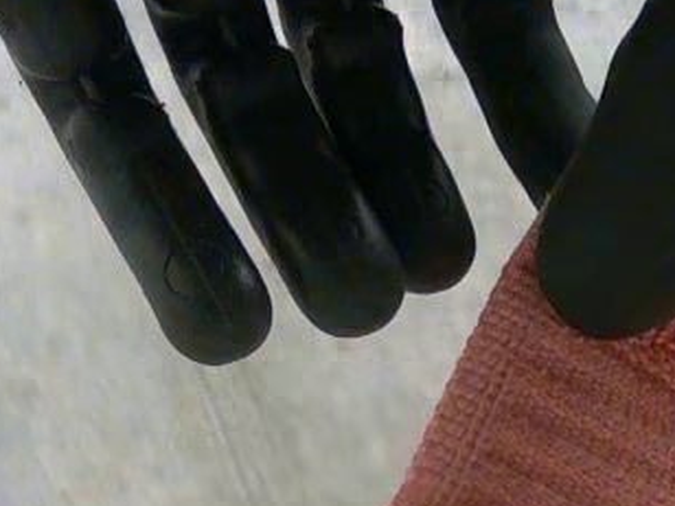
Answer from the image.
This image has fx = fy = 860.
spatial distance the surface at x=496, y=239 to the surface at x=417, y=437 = 0.208 m
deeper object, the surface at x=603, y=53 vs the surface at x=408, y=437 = the surface at x=603, y=53
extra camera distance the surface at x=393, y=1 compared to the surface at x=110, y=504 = 0.200 m
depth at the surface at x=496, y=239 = 0.822 m
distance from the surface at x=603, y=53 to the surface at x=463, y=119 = 0.196 m
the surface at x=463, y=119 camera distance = 0.850 m
